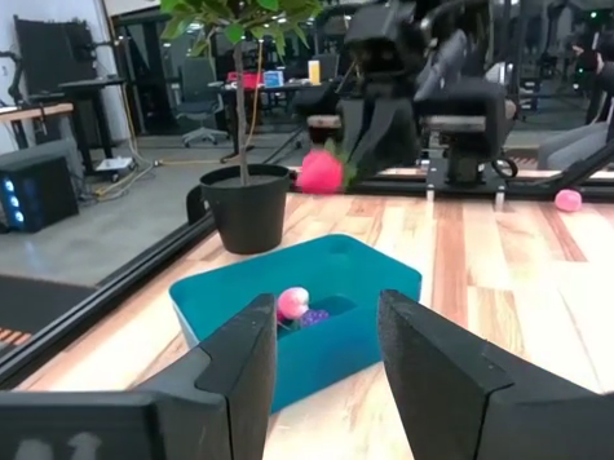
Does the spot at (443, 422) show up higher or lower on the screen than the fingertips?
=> lower
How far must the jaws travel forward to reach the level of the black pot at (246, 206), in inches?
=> 16.3
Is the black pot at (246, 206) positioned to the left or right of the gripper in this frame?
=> left
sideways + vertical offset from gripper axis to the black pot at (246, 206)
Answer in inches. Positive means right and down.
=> -2.4, 3.5
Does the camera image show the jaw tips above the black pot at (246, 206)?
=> no
